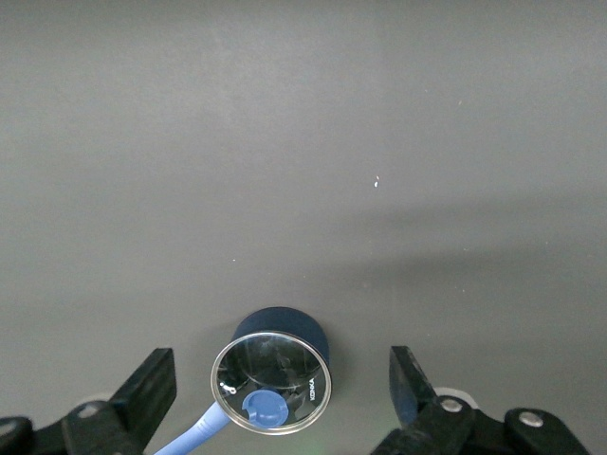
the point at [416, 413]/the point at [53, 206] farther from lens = the point at [53, 206]
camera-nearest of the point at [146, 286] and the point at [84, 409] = the point at [84, 409]
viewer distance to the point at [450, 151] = 0.50 m
